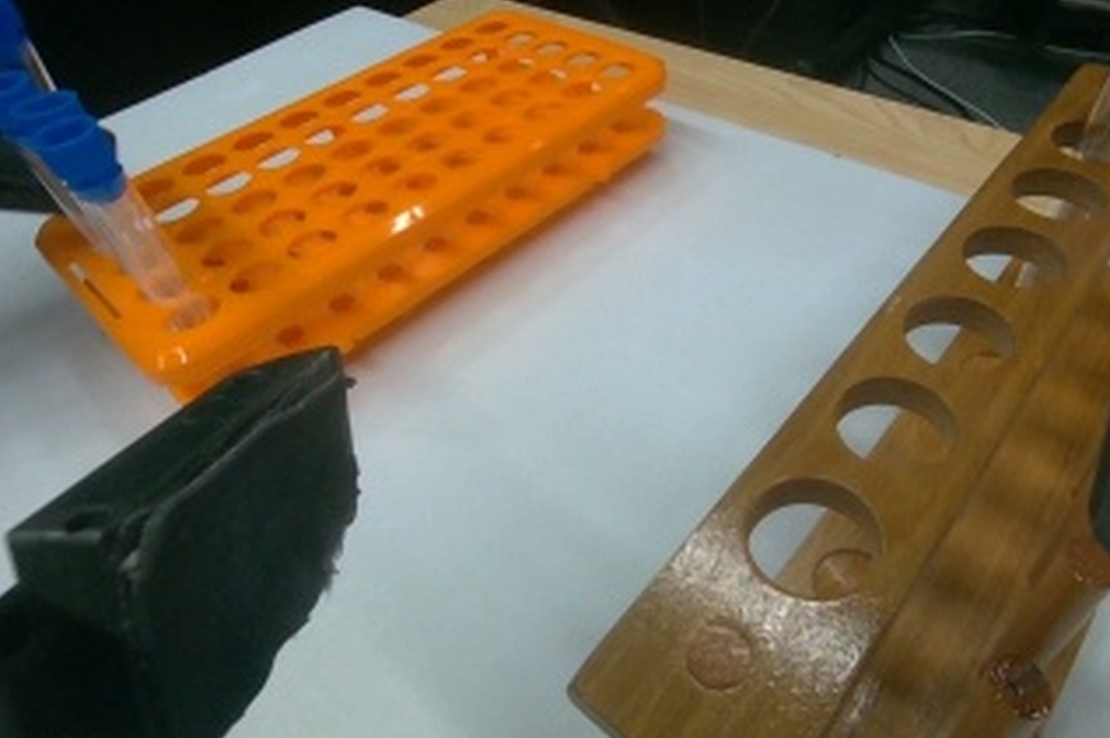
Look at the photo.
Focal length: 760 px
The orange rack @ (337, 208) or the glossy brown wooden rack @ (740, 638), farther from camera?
the orange rack
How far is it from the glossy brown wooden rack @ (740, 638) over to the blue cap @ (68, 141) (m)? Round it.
0.21 meters
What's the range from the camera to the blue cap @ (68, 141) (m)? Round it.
0.20 meters
